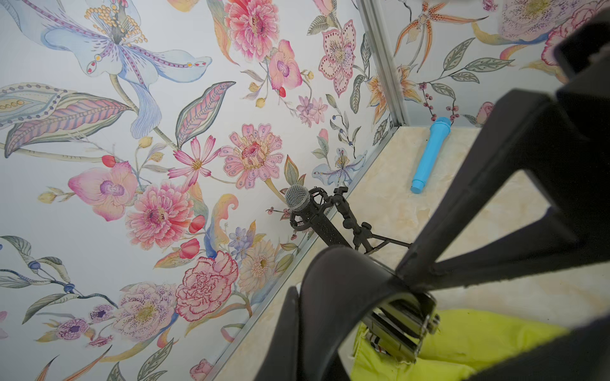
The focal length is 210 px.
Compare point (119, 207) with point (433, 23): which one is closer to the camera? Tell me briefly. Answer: In the comparison between point (119, 207) and point (433, 23), the closer to the camera is point (119, 207).
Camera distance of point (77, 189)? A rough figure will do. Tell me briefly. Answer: The camera sees point (77, 189) at a depth of 34cm.
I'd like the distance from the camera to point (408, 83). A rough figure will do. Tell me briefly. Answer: Point (408, 83) sits 68cm from the camera.
